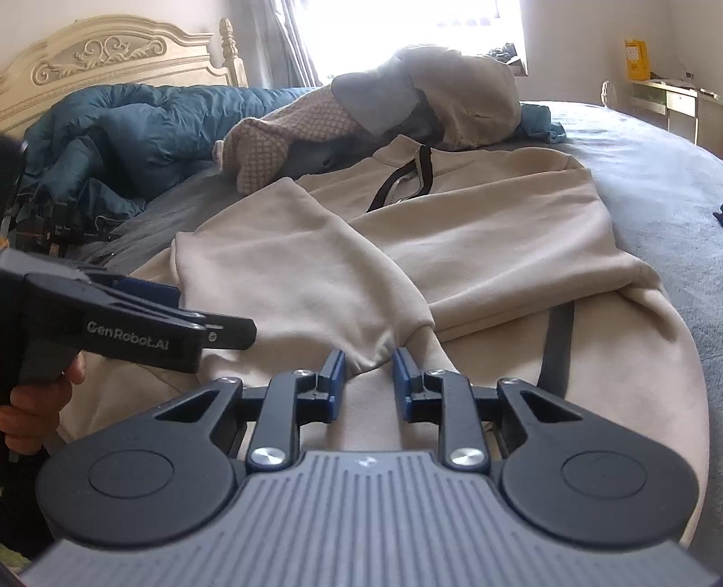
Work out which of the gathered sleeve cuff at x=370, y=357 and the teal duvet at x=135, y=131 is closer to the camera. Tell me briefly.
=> That would be the gathered sleeve cuff.
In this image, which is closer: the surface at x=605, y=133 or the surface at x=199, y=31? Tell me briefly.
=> I'd say the surface at x=605, y=133.
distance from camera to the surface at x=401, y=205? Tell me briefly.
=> 30.4cm.
